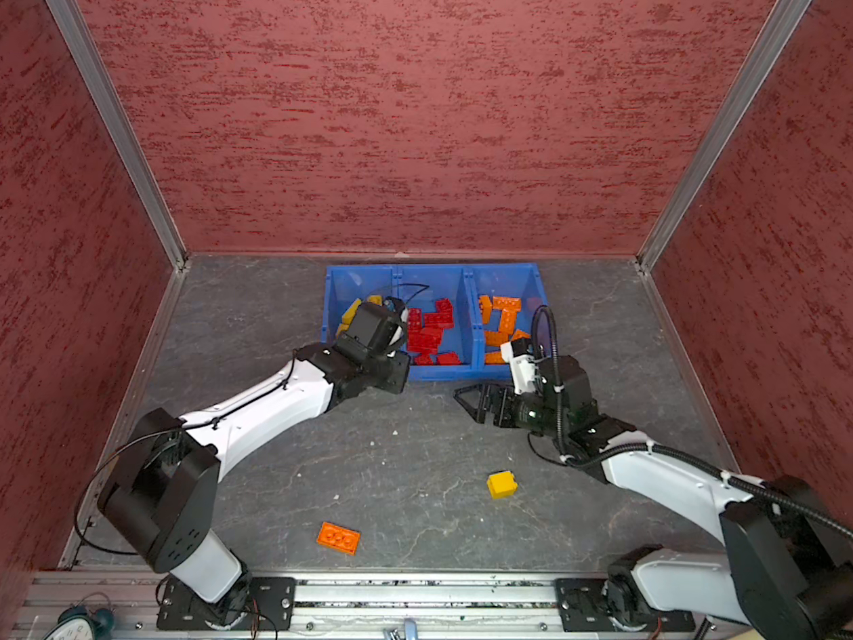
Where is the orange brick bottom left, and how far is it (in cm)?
(344, 540), 81.0 cm
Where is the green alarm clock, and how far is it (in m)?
(82, 634), 0.700 m
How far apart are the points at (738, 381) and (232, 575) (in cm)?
95.8
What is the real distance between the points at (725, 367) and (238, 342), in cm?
101.8
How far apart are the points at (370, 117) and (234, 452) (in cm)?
71.2
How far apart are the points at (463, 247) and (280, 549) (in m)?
0.799
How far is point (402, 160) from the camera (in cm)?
104.6
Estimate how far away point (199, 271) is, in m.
1.220
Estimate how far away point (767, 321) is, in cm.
87.8
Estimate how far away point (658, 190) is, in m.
1.117
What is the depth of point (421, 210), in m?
1.152
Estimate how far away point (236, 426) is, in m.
0.497
